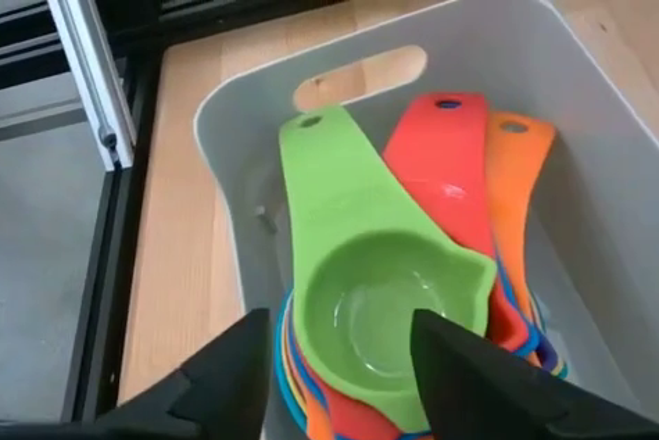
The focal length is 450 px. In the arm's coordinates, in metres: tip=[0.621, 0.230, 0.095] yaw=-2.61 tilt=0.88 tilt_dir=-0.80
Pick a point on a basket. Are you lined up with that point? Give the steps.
Basket: at (640, 250)
Spot straight below the gripper: (360, 340)
Offset right in the image: about 0.088 m
Offset up in the image: about 0.031 m
Image right, in the arm's axes = (cos(yaw), sin(yaw)) = (cos(-2.61), sin(-2.61)) = (-0.862, -0.507)
Image up, in the arm's axes = (-sin(yaw), cos(yaw)) = (0.507, -0.862)
Move = offset right * image right + offset up * image up = 0.088 * (-0.862, -0.507) + 0.031 * (0.507, -0.862) = (-0.060, -0.071) m
New position = tip + move = (0.621, 0.230) + (-0.060, -0.071) = (0.561, 0.159) m
Distance to move = sqrt((-0.060)^2 + (-0.071)^2) = 0.093 m
Lined up (within 0.02 m)? 0.093 >= 0.02, so no
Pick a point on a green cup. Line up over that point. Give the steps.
Green cup: at (378, 306)
Spot straight below the gripper: (360, 340)
Offset right in the image: about 0.006 m
Offset up in the image: about 0.009 m
Image right, in the arm's axes = (cos(yaw), sin(yaw)) = (cos(-2.61), sin(-2.61)) = (-0.862, -0.507)
Image up, in the arm's axes = (-sin(yaw), cos(yaw)) = (0.507, -0.862)
Move = offset right * image right + offset up * image up = 0.006 * (-0.862, -0.507) + 0.009 * (0.507, -0.862) = (-0.001, -0.011) m
New position = tip + move = (0.621, 0.230) + (-0.001, -0.011) = (0.620, 0.219) m
Distance to move = sqrt((-0.001)^2 + (-0.011)^2) = 0.011 m
Lined up to begin with (within 0.02 m)? 0.011 < 0.02, so yes
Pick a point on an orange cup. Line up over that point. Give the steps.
Orange cup: at (522, 181)
Spot straight below the gripper: (360, 340)
Offset right in the image: about 0.054 m
Offset up in the image: about 0.051 m
Image right, in the arm's axes = (cos(yaw), sin(yaw)) = (cos(-2.61), sin(-2.61)) = (-0.862, -0.507)
Image up, in the arm's axes = (-sin(yaw), cos(yaw)) = (0.507, -0.862)
Move = offset right * image right + offset up * image up = 0.054 * (-0.862, -0.507) + 0.051 * (0.507, -0.862) = (-0.021, -0.071) m
New position = tip + move = (0.621, 0.230) + (-0.021, -0.071) = (0.600, 0.159) m
Distance to move = sqrt((-0.021)^2 + (-0.071)^2) = 0.074 m
Lined up to begin with (within 0.02 m)? 0.074 >= 0.02, so no
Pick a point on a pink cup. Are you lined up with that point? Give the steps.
Pink cup: at (446, 153)
Spot straight below the gripper: (360, 340)
Offset right in the image: about 0.032 m
Offset up in the image: about 0.062 m
Image right, in the arm's axes = (cos(yaw), sin(yaw)) = (cos(-2.61), sin(-2.61)) = (-0.862, -0.507)
Image up, in the arm's axes = (-sin(yaw), cos(yaw)) = (0.507, -0.862)
Move = offset right * image right + offset up * image up = 0.032 * (-0.862, -0.507) + 0.062 * (0.507, -0.862) = (0.004, -0.070) m
New position = tip + move = (0.621, 0.230) + (0.004, -0.070) = (0.625, 0.160) m
Distance to move = sqrt(0.004^2 + (-0.070)^2) = 0.070 m
Lined up (within 0.02 m)? 0.070 >= 0.02, so no
